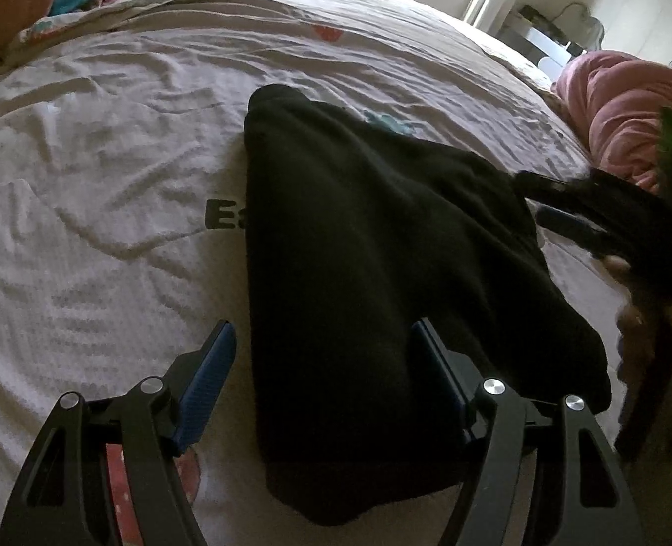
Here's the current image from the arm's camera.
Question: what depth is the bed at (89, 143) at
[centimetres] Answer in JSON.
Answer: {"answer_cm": 16.2}

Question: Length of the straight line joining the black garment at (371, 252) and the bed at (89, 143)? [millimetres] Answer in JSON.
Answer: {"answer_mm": 225}

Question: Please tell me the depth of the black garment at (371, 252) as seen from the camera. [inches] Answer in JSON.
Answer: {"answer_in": 5.2}

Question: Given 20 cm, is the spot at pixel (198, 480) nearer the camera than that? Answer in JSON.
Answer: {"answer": true}

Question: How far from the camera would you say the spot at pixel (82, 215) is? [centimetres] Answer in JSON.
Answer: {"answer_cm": 14.2}

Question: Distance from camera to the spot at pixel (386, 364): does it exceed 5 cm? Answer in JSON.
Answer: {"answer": true}

